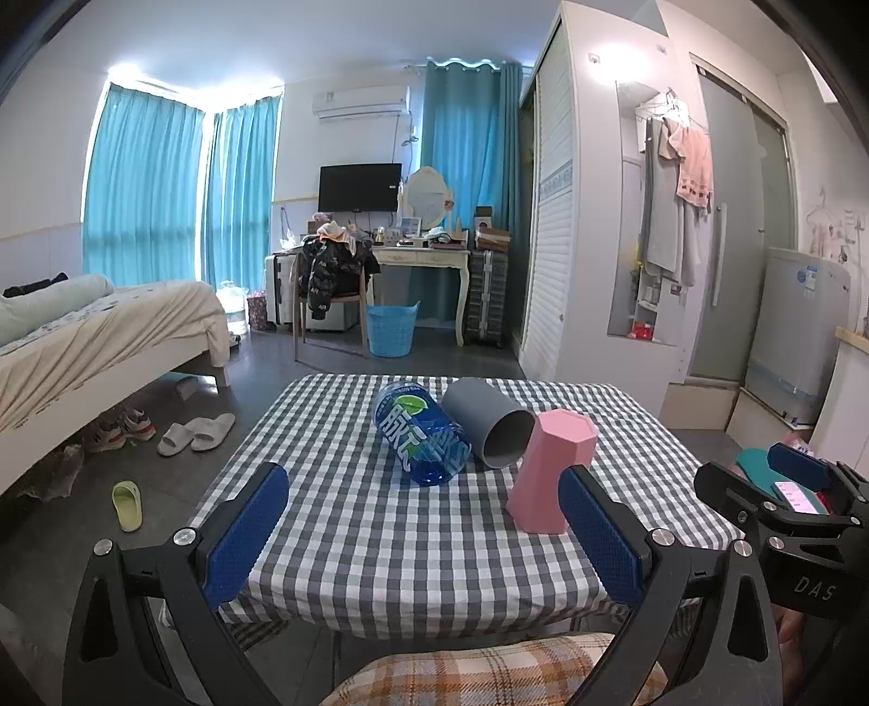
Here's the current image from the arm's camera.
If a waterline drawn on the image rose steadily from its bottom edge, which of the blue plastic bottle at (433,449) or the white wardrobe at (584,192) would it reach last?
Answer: the white wardrobe
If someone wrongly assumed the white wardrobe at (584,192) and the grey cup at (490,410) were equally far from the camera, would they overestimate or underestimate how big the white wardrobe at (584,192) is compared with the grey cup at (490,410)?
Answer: underestimate
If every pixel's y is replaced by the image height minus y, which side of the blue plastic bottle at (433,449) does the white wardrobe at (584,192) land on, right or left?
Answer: right
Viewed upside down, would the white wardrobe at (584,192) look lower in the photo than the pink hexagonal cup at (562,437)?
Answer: yes
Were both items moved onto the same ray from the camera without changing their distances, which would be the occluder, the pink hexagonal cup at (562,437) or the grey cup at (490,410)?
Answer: the pink hexagonal cup
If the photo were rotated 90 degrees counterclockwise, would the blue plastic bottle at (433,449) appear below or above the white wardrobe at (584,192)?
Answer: below
